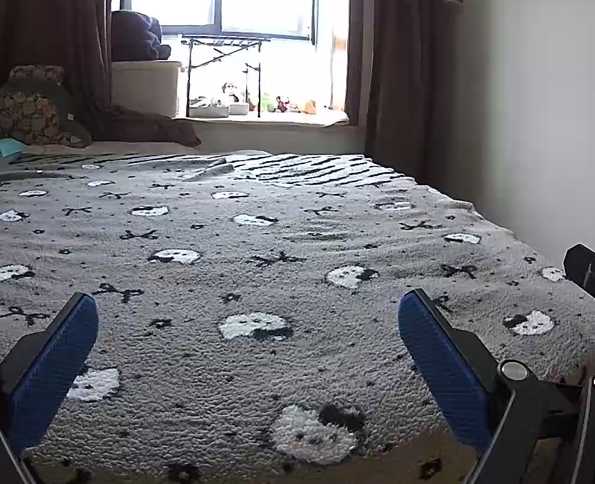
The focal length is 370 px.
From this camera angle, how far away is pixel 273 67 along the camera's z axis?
96.74 inches

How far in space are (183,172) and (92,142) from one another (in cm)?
78.8

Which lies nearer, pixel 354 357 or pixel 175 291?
pixel 354 357

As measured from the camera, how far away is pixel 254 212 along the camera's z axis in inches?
34.74

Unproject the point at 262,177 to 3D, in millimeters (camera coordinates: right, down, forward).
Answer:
(-118, -218, 1239)

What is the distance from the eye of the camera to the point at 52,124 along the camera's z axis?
1.445 m

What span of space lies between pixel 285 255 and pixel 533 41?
1.540m

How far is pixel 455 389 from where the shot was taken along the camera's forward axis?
0.087 m

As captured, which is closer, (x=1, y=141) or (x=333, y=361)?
(x=333, y=361)

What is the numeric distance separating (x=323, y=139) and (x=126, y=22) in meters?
1.265

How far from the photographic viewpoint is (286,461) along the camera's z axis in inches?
11.95

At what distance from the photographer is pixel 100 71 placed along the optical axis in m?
1.491

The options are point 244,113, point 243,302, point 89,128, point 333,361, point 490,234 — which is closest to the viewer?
point 333,361

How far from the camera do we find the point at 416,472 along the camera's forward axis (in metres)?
0.317

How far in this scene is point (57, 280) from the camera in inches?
20.50

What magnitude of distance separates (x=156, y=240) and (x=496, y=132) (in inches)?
65.62

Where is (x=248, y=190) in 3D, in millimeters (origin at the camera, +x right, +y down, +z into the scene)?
(-139, -147, 1041)

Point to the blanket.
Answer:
[190,272]
